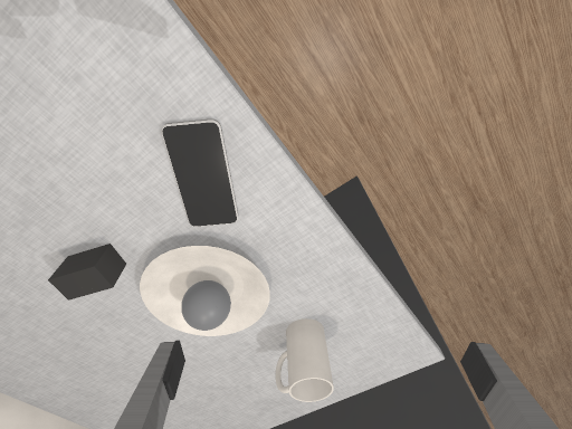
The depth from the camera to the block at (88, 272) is 423 millimeters.
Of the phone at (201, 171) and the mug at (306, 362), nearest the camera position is the phone.
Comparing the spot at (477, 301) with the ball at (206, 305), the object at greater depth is the spot at (477, 301).
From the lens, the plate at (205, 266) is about 486 millimeters away.
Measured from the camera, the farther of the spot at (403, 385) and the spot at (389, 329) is the spot at (403, 385).
